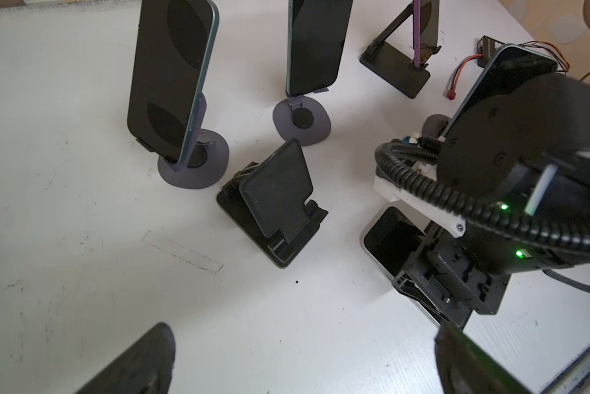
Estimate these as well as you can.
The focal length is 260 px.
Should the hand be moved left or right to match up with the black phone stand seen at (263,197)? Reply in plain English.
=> Relative to the end effector, the black phone stand seen at (263,197) falls on the left.
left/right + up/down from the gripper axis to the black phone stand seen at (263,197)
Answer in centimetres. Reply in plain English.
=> In the tool frame, pointing the fingers straight at the black phone stand seen at (263,197) calls for a shift of 3.4 cm left and 2.1 cm down.
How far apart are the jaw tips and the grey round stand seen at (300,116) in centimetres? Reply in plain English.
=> The straight-line distance between the gripper tips and the grey round stand seen at (300,116) is 32.4 cm.
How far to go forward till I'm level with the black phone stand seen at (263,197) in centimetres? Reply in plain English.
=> The approach depth from the fingertips to the black phone stand seen at (263,197) is about 13.8 cm.
